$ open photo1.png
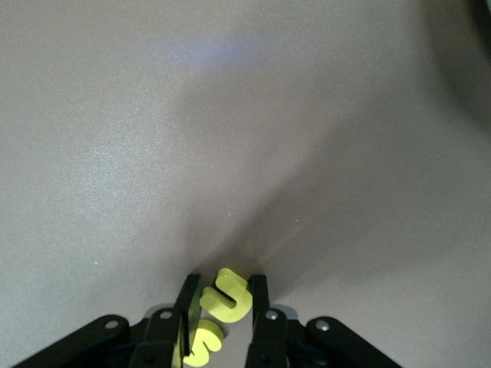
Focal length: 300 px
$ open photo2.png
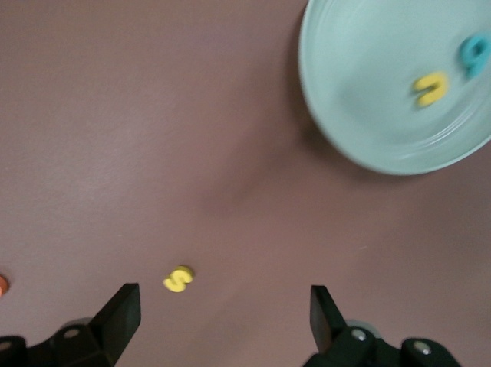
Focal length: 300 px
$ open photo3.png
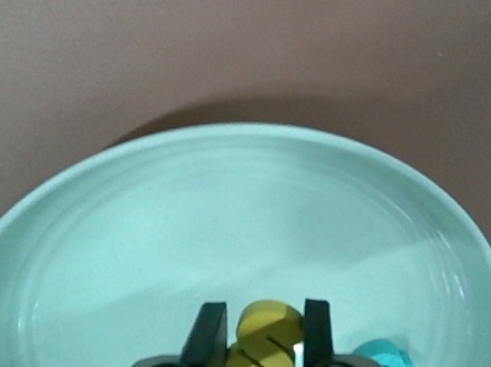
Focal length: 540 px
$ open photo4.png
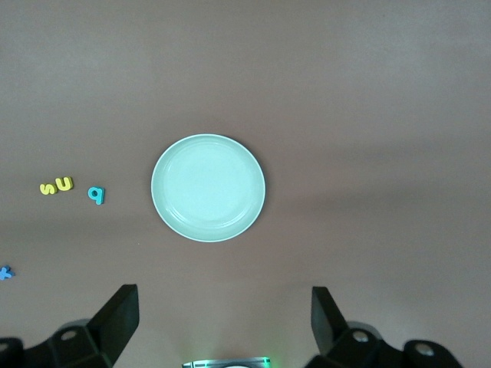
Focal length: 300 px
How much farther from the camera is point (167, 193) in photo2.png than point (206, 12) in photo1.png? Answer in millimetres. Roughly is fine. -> 142
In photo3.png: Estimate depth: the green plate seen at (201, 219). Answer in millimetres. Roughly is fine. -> 196
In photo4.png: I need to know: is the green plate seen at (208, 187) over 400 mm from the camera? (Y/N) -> Y
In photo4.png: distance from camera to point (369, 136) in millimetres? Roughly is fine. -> 520
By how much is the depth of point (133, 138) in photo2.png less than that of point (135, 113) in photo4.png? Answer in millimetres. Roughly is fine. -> 243
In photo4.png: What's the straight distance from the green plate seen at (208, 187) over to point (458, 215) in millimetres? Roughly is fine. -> 485
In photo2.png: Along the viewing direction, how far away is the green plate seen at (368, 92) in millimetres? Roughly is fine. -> 256
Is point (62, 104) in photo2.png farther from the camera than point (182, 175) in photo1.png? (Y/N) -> Y
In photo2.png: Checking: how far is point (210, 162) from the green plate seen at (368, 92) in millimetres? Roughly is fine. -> 151
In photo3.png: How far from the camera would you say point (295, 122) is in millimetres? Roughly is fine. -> 183
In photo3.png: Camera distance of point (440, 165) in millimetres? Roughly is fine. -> 192
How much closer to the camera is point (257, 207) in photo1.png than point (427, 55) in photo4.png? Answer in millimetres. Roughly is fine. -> 334
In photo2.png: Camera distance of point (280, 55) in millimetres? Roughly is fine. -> 246
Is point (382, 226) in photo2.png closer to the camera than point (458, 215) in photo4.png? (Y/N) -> Y
